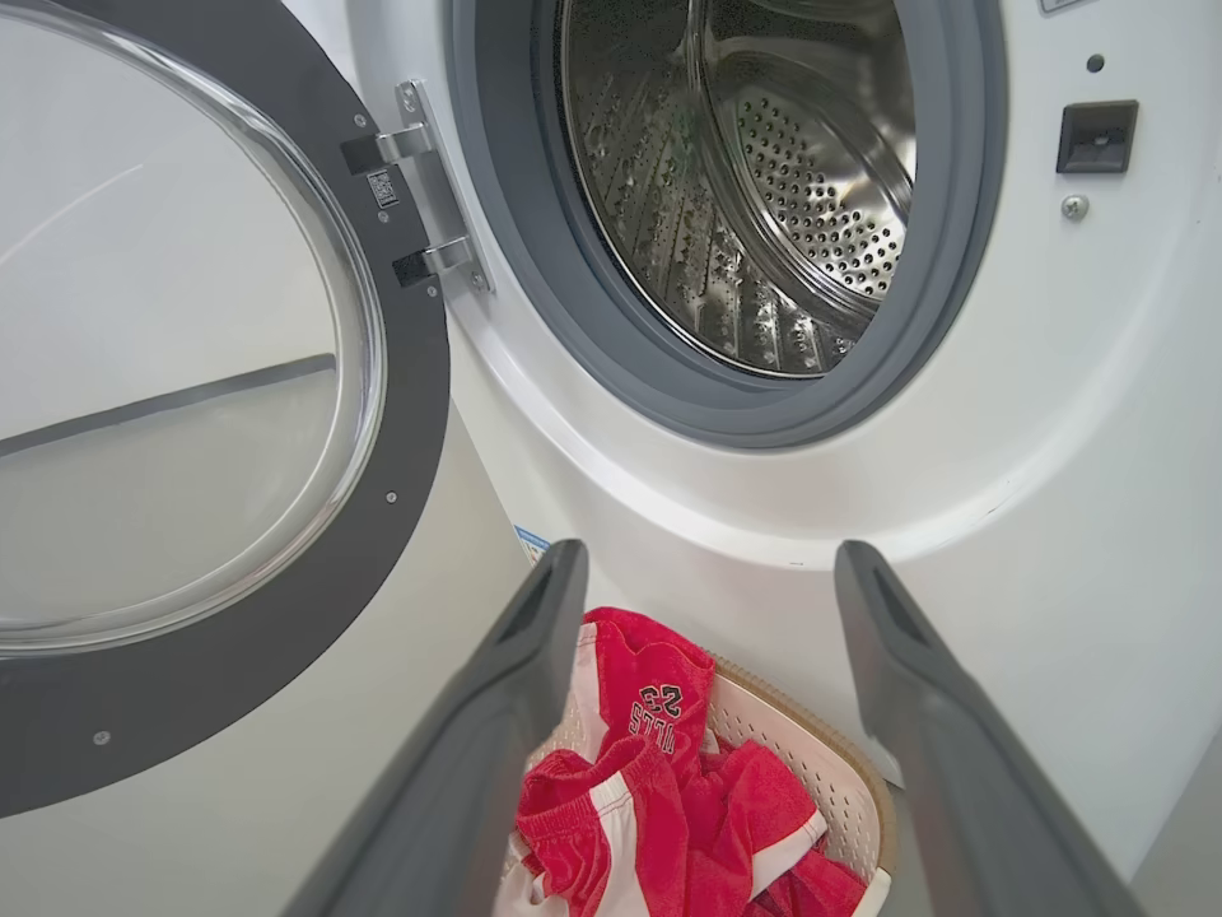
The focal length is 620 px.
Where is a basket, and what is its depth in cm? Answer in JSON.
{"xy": [758, 715], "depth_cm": 46.6}
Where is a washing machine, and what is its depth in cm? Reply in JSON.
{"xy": [401, 288], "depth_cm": 43.7}
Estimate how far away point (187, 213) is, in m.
0.358
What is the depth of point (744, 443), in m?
0.398
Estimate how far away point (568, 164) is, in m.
0.453
